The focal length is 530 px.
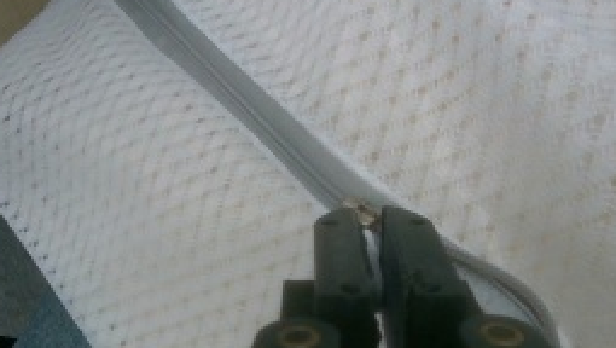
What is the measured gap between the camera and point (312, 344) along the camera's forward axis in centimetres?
6.7

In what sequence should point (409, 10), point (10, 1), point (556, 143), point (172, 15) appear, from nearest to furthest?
point (556, 143) < point (409, 10) < point (172, 15) < point (10, 1)

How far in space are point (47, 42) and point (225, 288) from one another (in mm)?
125

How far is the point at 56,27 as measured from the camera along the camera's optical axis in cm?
21.1

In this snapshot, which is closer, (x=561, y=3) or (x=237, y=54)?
(x=561, y=3)

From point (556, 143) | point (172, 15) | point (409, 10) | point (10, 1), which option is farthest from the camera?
point (10, 1)

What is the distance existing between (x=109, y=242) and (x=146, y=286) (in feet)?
0.068

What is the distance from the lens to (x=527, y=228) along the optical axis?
13.3 cm

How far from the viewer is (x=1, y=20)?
0.797 ft

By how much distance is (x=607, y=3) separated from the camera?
0.142 meters

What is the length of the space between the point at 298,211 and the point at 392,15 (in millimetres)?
67

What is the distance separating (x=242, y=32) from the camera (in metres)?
0.187

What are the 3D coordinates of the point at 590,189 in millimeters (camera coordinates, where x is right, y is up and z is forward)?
(71, -4, 130)

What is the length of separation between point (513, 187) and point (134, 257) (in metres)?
0.121

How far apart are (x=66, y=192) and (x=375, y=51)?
0.118 meters

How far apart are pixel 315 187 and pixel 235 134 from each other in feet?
0.113

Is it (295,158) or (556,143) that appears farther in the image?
(295,158)

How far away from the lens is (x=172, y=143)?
0.598ft

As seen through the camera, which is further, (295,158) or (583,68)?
(295,158)

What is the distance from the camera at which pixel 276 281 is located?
0.156 metres

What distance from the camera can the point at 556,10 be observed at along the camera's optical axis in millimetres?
146

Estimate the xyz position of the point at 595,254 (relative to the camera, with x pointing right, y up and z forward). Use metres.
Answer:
(0.071, -0.020, 0.127)

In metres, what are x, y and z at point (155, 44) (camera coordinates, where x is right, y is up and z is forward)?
(-0.055, 0.047, 0.197)
